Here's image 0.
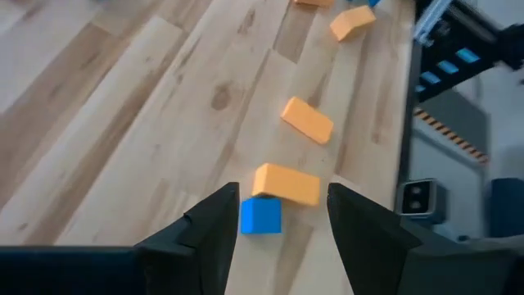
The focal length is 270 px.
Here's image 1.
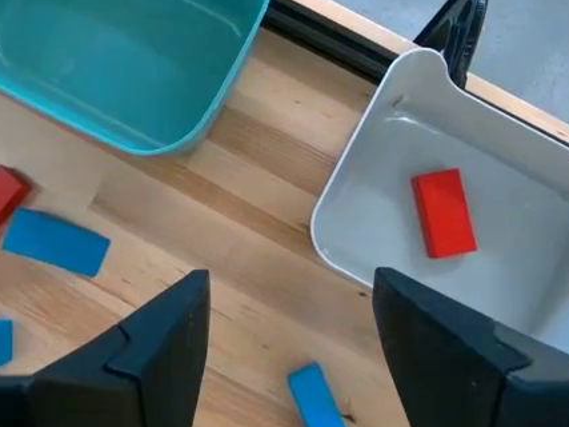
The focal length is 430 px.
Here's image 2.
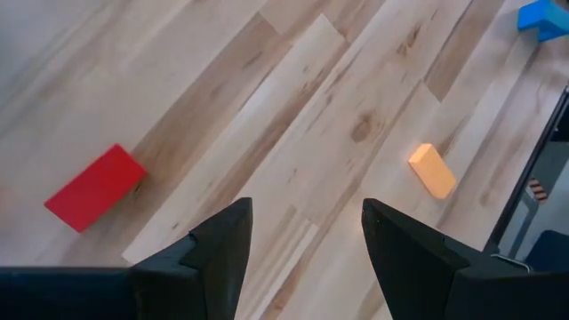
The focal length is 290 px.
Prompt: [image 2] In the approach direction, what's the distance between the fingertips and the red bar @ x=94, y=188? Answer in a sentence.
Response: Ignoring sideways offset, the red bar @ x=94, y=188 is ahead of the fingertips along the gripper's axis by 84 millimetres.

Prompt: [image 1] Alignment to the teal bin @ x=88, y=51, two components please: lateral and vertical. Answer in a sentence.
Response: To face the teal bin @ x=88, y=51 head-on, the hand should translate 138 millimetres to the left and 56 millimetres up.

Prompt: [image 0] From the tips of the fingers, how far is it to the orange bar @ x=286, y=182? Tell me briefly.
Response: The orange bar @ x=286, y=182 lies roughly 147 millimetres from the fingertips.

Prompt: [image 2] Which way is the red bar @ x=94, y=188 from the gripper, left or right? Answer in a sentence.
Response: With respect to the fingers, the red bar @ x=94, y=188 is located on the left.

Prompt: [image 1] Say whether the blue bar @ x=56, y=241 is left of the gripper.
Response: yes

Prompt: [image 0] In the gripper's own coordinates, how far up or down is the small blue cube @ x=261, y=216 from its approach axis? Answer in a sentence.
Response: The up/down move of the end effector in its own frame that lines it up with the small blue cube @ x=261, y=216 is 82 millimetres down.

